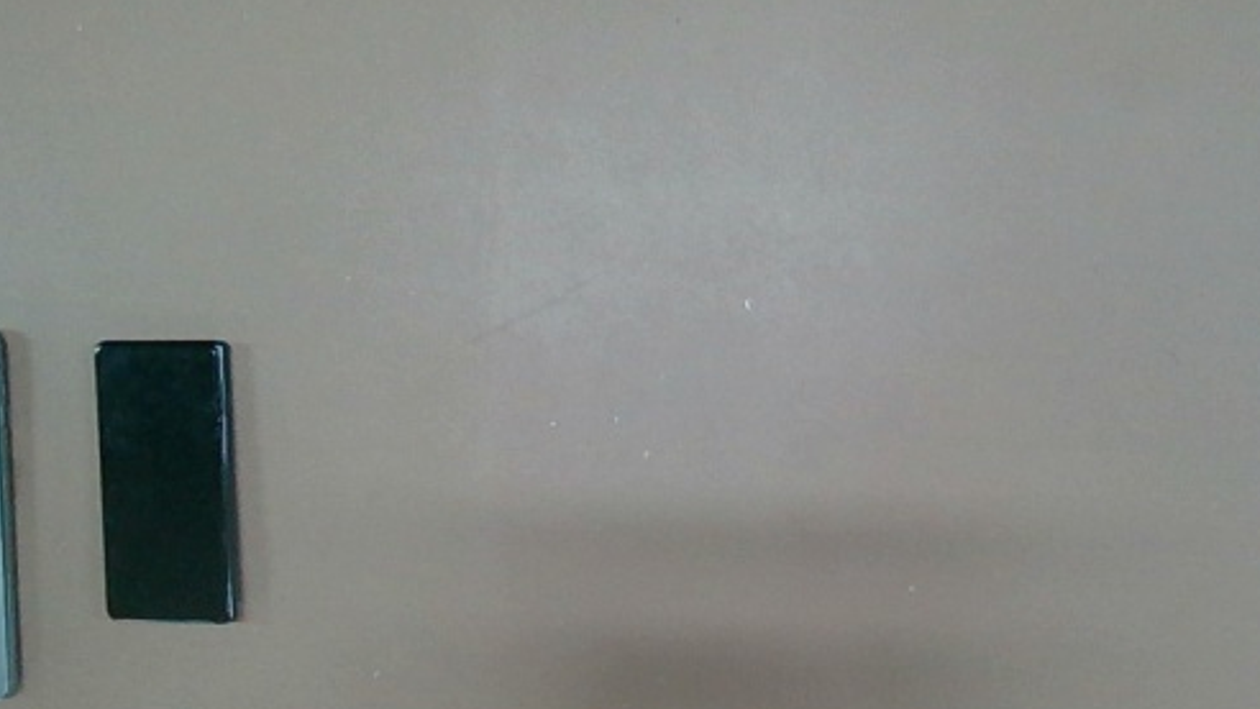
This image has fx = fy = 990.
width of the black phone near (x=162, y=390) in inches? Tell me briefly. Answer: The real-world width of the black phone near (x=162, y=390) is close to 2.9 inches.
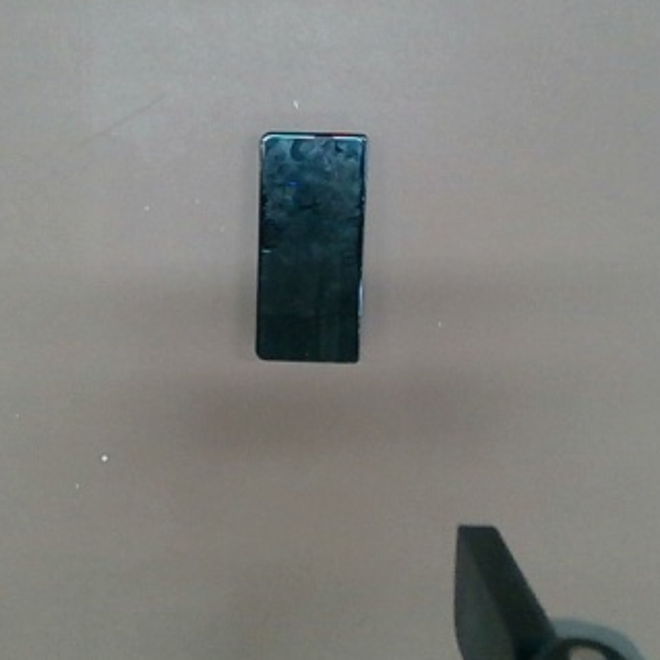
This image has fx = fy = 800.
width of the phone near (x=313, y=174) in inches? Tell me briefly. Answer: The real-world width of the phone near (x=313, y=174) is close to 2.7 inches.
